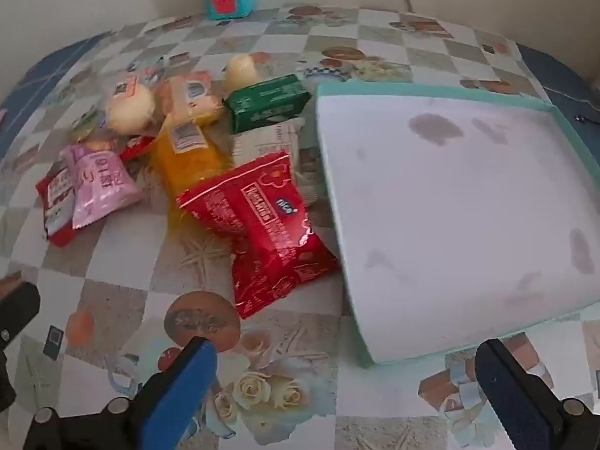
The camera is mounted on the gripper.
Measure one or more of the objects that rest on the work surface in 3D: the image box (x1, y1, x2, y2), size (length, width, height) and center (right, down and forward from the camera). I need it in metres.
red snack bag: [177, 152, 339, 318]; [0.076, 0.070, 0.044]; [-0.026, 0.004, 0.190] m

